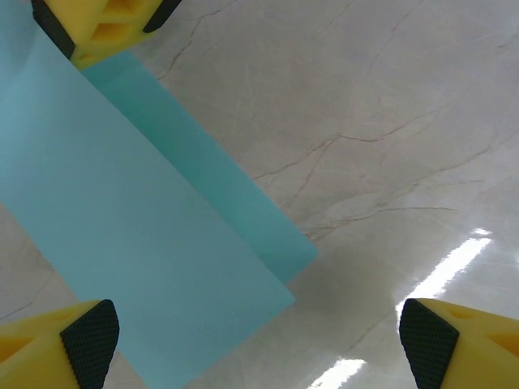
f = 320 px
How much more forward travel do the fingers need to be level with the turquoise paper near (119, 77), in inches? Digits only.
3.7
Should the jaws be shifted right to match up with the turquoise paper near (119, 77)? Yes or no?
no
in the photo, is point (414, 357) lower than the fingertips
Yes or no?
yes
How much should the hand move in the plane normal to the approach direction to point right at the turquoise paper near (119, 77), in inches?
2.6 to the left; 2.2 up
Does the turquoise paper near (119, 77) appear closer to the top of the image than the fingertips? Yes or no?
yes
